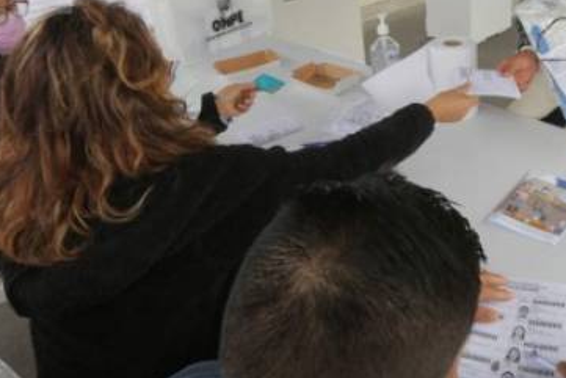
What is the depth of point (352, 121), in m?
1.635
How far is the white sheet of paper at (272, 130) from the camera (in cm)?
164.7
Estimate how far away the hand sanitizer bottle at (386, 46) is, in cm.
213.1
